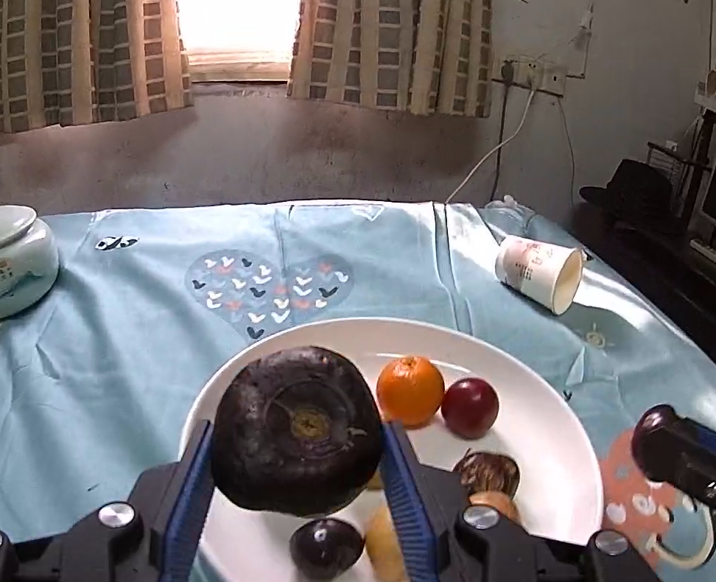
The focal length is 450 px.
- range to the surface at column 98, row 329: 343 mm.
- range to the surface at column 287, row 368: 117 mm.
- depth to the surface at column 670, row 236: 985 mm.
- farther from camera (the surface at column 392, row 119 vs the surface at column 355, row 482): The surface at column 392, row 119.
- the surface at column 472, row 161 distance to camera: 1145 mm.
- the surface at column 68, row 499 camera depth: 209 mm.
